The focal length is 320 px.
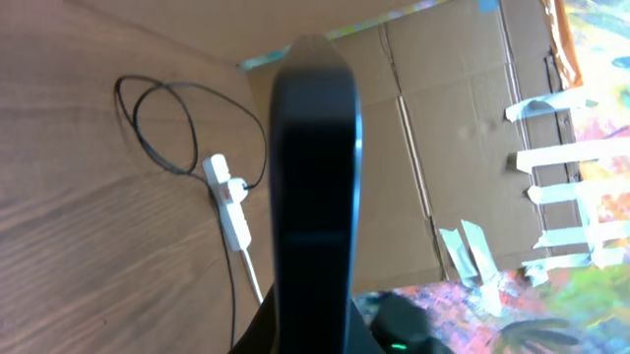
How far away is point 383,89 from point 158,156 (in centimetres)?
67.0

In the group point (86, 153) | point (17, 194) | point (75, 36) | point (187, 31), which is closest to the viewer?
point (17, 194)

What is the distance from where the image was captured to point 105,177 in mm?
425

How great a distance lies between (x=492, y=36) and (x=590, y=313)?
879 millimetres

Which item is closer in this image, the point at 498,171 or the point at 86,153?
the point at 86,153

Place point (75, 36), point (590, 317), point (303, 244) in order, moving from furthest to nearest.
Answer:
point (590, 317)
point (75, 36)
point (303, 244)

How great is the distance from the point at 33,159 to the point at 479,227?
3.417 feet

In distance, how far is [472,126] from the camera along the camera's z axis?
0.930 metres

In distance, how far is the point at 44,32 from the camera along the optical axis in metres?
0.393

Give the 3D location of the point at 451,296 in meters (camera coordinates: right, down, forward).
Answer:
(0.440, 0.387, 1.033)

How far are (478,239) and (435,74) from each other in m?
0.519

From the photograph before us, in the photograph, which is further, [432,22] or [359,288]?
[359,288]

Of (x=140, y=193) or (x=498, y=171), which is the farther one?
(x=498, y=171)

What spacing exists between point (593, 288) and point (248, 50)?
122.9cm

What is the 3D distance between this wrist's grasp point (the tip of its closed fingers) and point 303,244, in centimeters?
4.8

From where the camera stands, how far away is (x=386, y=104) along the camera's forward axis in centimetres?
96.5

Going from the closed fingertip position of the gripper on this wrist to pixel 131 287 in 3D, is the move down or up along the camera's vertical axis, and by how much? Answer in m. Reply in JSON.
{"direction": "down", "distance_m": 0.112}

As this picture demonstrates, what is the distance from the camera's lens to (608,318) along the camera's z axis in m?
0.957

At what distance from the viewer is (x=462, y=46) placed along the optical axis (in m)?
0.899

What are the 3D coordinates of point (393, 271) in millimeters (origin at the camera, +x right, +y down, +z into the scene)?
(255, 310, 1050)

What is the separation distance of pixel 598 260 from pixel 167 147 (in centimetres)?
119.1

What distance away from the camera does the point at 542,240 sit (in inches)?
37.37

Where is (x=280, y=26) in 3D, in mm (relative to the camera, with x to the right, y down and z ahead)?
(-88, -374, 786)

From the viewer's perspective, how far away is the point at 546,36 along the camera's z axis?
85.8 centimetres

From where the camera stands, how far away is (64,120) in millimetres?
388

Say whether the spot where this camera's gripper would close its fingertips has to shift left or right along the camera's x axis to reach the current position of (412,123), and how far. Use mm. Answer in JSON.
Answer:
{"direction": "right", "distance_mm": 292}

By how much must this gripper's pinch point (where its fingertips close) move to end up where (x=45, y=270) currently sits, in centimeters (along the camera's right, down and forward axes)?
(-27.8, 6.3, 23.2)
